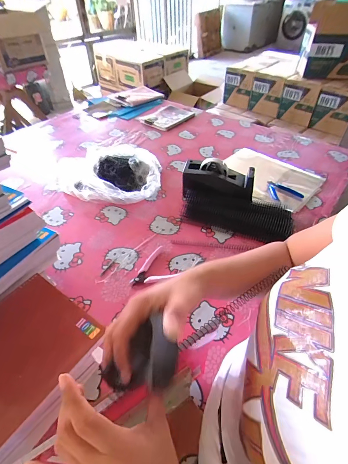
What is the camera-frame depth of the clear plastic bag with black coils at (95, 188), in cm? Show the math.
Edge pixels: (56, 174), (161, 174)
Real span parallel to the image plane ≈ 33.9 cm
Span in the image = 161 - 56 = 105 px
Focal length ≈ 270 px
Distance = focal length · real span / span in the image = 270 · 33.9 / 105 = 87.2 cm
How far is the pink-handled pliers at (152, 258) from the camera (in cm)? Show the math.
Edge pixels: (130, 282), (180, 272)
Real span parallel to the image plane ≈ 11.7 cm
Span in the image = √((180 - 130)² + (282 - 272)²) = 51 px
Distance = focal length · real span / span in the image = 270 · 11.7 / 51 = 61.9 cm
